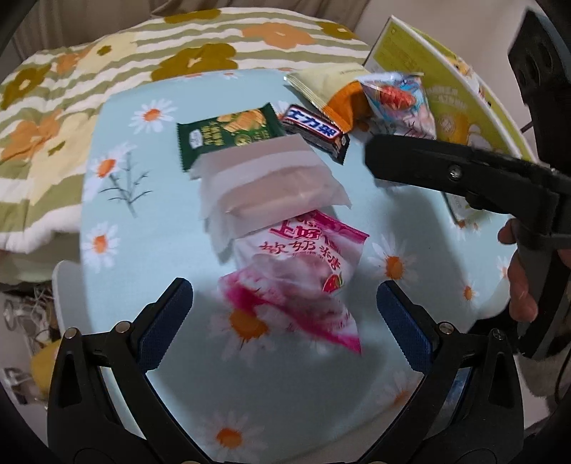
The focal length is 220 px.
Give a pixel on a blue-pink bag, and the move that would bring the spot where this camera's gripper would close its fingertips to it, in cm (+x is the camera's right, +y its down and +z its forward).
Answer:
[400, 100], offset (10.8, -14.7, 3.4)

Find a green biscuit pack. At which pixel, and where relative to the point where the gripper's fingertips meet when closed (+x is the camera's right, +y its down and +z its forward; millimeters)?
[229, 131], offset (-51, -114, 53)

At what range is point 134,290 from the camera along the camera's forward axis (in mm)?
127

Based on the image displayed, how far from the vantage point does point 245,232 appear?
14.2cm

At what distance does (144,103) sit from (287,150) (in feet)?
0.609

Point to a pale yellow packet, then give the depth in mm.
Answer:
(324, 84), 208 mm

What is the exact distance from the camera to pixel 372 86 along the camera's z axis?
6.56 inches

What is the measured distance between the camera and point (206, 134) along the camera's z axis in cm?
17.9

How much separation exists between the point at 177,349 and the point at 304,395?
98 mm

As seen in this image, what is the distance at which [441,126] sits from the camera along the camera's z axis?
0.681 ft

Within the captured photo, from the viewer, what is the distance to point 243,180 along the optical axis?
135mm

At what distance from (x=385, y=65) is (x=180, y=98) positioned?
30.2 centimetres

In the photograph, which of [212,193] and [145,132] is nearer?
[212,193]

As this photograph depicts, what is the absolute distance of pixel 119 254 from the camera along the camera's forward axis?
133mm

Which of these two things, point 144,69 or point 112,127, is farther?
point 144,69

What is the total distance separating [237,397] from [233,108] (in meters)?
0.261

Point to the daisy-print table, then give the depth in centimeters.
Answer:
(149,228), 14.6 centimeters

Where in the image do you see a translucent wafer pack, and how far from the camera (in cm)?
(272, 185), 13.9 cm

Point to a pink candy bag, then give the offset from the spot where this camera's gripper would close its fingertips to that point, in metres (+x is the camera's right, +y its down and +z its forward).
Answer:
[300,271], offset (0.008, -0.006, -0.013)

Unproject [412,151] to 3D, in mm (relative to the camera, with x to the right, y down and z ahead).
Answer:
(46, -24, 67)

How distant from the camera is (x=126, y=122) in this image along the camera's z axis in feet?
0.570

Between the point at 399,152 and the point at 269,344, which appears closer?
the point at 399,152

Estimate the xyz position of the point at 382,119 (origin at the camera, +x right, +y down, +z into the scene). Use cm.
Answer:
(9.8, -10.1, 19.0)
